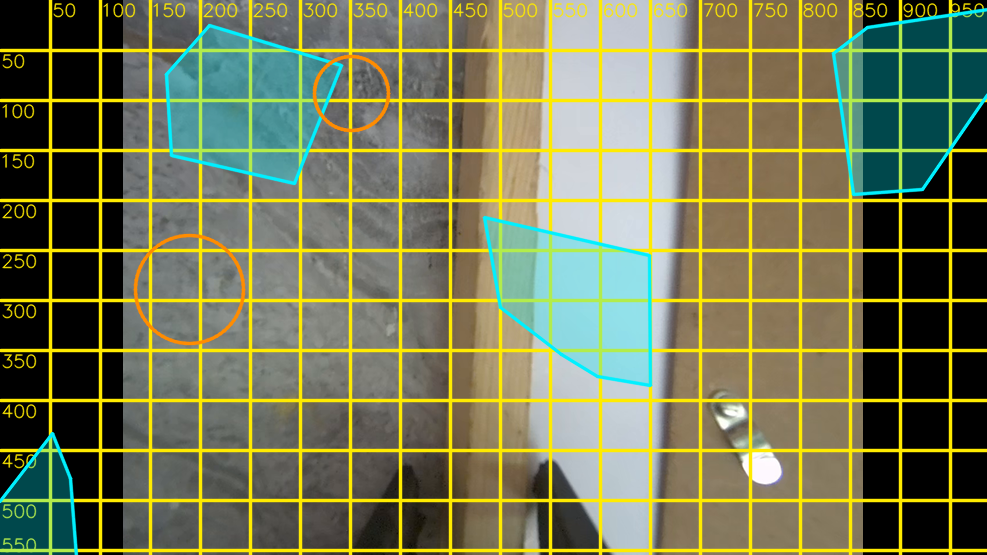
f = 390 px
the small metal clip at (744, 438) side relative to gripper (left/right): Right.
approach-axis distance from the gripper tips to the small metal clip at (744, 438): 0.013 meters.
